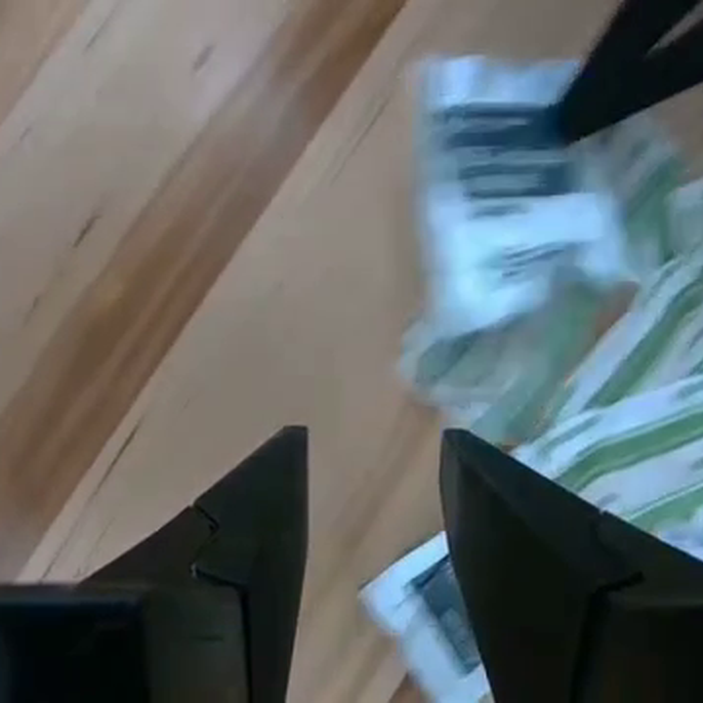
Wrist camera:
### Does the extended centerline of the gripper come within 0.043 meters of the green strip seen at [633, 448]?
(A) Yes
(B) No
(B) No

### Say the depth of the green strip seen at [633, 448].
(A) 0.16 meters
(B) 0.25 meters
(A) 0.16 meters

